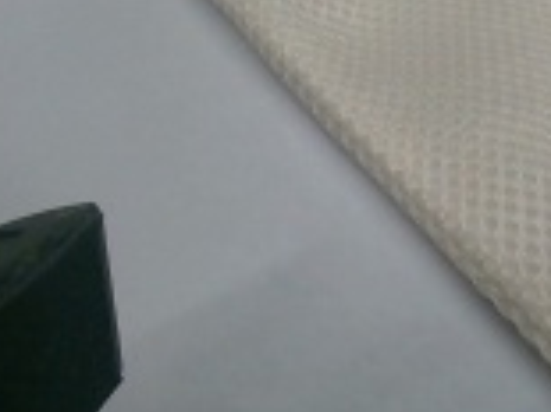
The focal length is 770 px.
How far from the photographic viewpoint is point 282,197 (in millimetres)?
175

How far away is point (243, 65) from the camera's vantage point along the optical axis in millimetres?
204

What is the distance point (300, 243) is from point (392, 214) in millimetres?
21

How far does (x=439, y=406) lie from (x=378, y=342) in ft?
0.06

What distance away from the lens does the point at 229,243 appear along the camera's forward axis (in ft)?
0.56

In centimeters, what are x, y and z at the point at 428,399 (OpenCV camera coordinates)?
(2.9, 3.6, 14.2)

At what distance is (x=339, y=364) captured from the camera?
14.9 centimetres

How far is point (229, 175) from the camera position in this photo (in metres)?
0.18

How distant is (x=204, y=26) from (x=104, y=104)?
3.6 cm

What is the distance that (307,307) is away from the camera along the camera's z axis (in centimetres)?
15.7

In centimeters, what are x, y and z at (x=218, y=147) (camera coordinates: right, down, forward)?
(-1.2, -1.4, 18.7)

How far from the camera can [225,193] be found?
178 mm

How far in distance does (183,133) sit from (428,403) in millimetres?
89

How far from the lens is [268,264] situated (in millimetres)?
165

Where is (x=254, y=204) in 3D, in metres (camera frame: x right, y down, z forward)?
(-0.004, 0.000, 0.175)

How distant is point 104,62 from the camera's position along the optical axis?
210 mm

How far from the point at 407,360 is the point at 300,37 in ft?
0.31

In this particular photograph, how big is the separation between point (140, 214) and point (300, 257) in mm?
38
